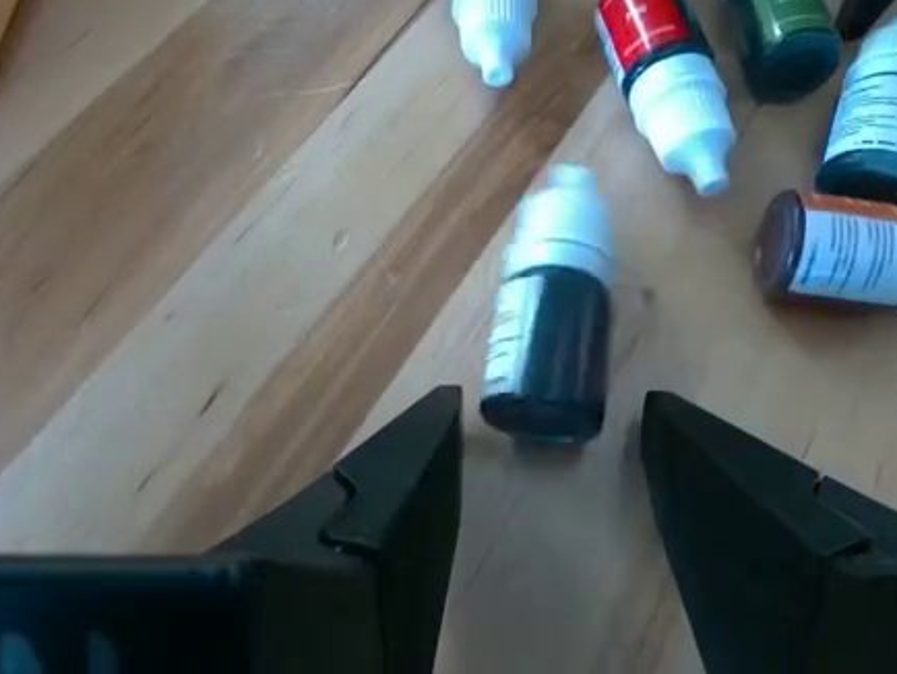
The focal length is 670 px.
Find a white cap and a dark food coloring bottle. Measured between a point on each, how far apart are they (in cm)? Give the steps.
White cap: at (495, 3), depth ~ 13.2 cm
Dark food coloring bottle: at (546, 364), depth ~ 9.9 cm
Difference across the image ~ 6.9 cm
Depth difference = 13.2 - 9.9 = 3.3 cm
Straight-line distance = sqrt(difference across the image**2 + depth difference**2) = sqrt(6.9**2 + 3.3**2) = 7.6 cm
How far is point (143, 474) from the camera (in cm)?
10.4
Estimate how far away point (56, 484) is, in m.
0.103
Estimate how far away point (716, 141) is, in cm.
12.3
